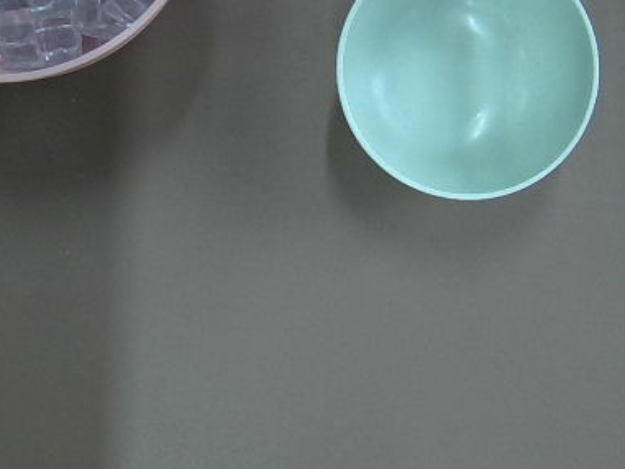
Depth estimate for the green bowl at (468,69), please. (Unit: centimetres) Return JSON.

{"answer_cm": 44.4}

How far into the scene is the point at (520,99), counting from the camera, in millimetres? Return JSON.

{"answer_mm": 438}

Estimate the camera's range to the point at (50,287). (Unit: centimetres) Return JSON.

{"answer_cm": 42.9}

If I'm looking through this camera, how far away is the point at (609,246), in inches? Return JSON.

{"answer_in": 18.3}

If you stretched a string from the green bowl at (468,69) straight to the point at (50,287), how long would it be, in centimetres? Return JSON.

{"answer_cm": 27.3}

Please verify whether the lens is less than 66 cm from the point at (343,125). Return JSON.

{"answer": true}

